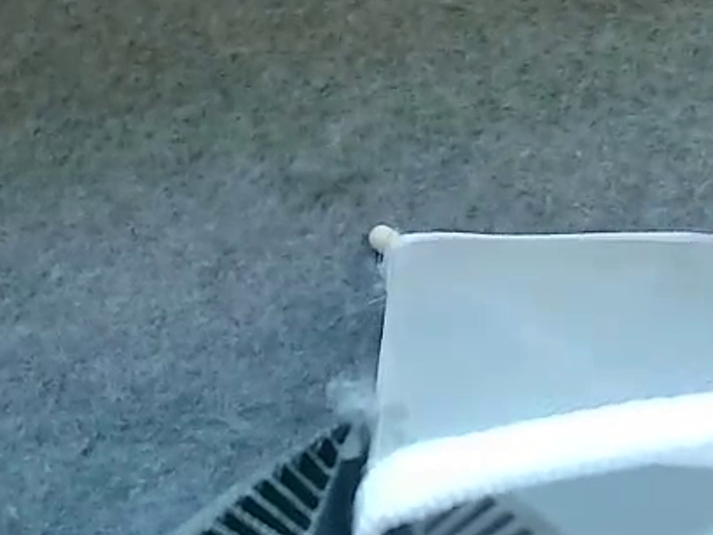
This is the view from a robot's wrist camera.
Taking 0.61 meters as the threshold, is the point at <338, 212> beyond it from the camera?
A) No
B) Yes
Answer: A
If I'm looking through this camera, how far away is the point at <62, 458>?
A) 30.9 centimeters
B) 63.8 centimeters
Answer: A
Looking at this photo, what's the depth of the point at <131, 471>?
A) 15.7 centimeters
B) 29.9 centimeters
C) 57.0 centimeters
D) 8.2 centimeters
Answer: B
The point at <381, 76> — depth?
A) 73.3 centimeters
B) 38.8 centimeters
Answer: B
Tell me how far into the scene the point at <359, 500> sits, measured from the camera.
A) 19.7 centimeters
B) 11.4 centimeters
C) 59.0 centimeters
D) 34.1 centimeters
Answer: B
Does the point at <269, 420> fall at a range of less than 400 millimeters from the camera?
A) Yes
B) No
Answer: A
